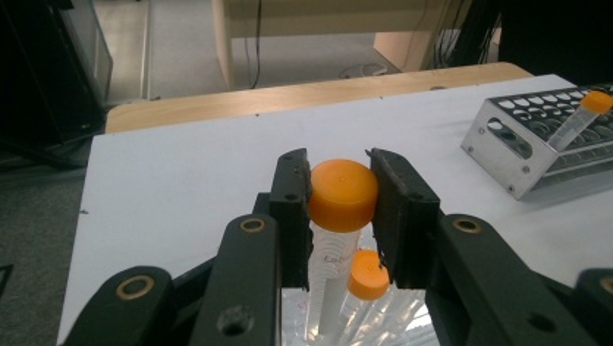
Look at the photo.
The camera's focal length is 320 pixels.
[request] what is distance of the spot at column 285, row 101 to the camera
[reply] The camera is 0.500 meters from the spot at column 285, row 101.
[request] How far is the spot at column 565, row 154 from me, looking through this camera?
[reply] 0.314 meters or so.
[request] Please report the distance between the lens and the spot at column 534, row 66.
[reply] I'd estimate 1.273 meters.
[request] distance camera the spot at column 156, row 28
[reply] 2.332 meters or so.
